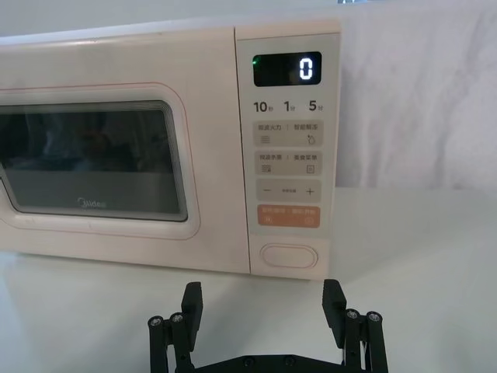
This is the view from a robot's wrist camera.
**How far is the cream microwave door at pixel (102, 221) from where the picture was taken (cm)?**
~34.2 centimetres.

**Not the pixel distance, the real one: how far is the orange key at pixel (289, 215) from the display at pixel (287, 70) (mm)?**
~128 millimetres.

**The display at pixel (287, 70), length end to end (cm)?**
~5.2 centimetres.

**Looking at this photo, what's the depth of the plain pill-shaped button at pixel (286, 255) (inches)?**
~12.1 inches.

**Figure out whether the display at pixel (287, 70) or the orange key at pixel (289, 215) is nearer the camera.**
The display.

